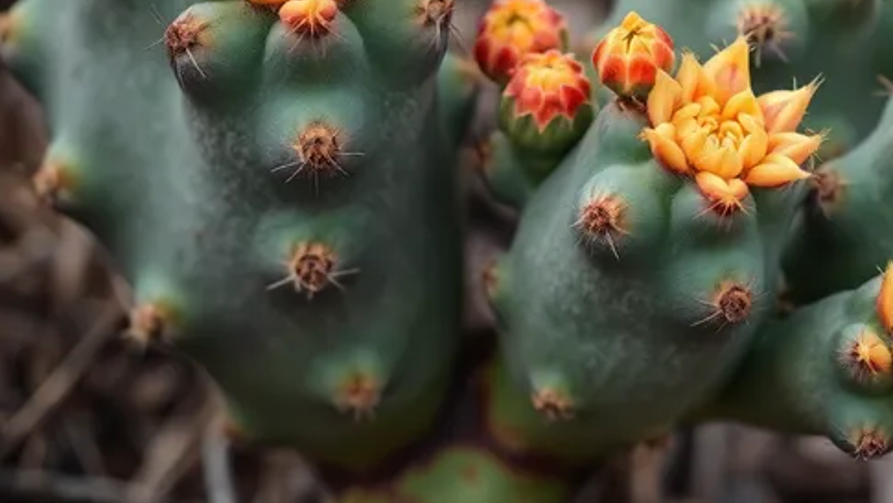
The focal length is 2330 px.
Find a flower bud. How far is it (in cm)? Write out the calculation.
Pixel: (547, 102)
Opposite edges: (533, 150), (562, 52)
Apparent span = √((562 - 533)² + (150 - 52)²) = 102 px
Real span ≈ 1.7 cm
Distance = focal length · real span / apparent span = 2330 · 1.7 / 102 = 38.8 cm
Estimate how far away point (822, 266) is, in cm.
40.0
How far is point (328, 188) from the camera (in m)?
0.38
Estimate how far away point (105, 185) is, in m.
0.40
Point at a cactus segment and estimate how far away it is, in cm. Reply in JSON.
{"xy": [249, 94], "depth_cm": 37.0}
